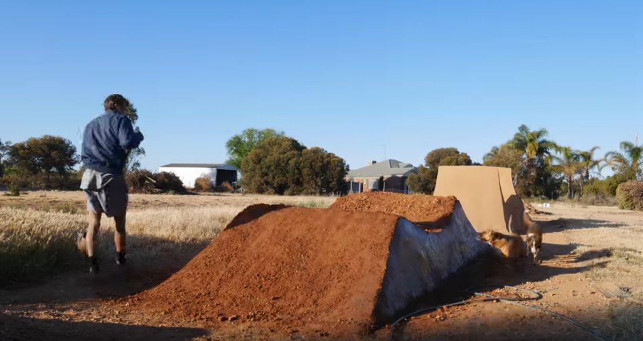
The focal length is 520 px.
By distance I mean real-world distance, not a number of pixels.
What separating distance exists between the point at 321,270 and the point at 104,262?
10.9 ft

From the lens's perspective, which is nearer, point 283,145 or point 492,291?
point 492,291

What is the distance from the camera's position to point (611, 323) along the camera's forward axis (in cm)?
457

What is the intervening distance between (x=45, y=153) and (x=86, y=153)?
35.9m

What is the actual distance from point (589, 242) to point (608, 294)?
630 centimetres

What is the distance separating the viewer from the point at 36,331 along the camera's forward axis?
12.0 feet

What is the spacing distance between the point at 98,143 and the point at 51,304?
5.56 ft

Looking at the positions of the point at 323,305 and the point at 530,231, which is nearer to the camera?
the point at 323,305

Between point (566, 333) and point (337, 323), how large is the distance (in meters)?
1.91

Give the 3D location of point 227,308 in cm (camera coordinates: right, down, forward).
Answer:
(-88, 129, 488)

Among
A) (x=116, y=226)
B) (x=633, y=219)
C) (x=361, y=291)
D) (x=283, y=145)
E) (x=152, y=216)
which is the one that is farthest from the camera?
(x=283, y=145)

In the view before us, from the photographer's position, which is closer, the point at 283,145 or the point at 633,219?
the point at 633,219

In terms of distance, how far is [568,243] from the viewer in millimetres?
11148

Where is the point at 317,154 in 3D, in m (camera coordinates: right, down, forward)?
(-0.37, -1.33, 43.53)

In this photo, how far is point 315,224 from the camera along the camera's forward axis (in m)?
5.93

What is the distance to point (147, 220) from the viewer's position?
10305 mm

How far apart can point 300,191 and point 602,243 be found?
33.0 metres

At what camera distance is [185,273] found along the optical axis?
5.77 meters

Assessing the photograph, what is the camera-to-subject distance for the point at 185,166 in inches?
2408

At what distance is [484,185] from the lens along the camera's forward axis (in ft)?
42.4

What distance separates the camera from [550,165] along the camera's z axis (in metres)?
46.0

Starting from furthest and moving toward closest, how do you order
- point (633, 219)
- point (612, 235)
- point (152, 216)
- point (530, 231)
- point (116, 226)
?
point (633, 219) → point (612, 235) → point (152, 216) → point (530, 231) → point (116, 226)

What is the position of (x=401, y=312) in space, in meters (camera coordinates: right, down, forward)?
(0.72, 1.29, 4.73)
